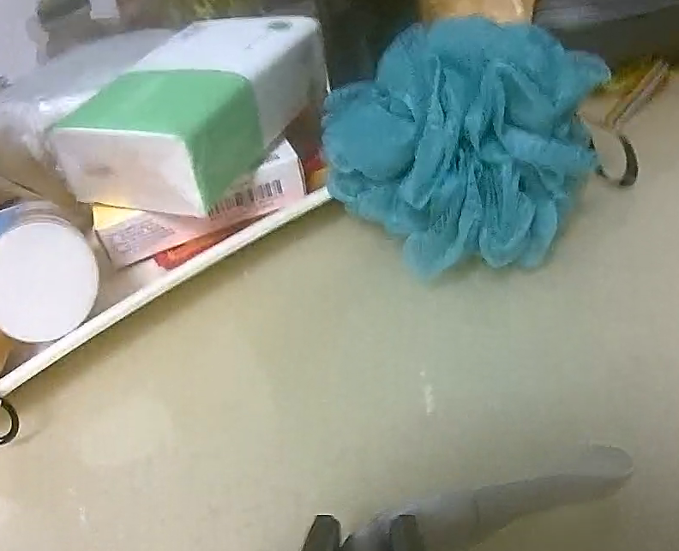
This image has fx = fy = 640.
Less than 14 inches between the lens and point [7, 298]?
yes
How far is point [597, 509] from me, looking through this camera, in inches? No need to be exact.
7 inches
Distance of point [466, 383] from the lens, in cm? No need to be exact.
22 centimeters
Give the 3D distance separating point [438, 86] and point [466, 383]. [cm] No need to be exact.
11 centimeters
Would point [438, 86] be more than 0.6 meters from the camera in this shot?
no
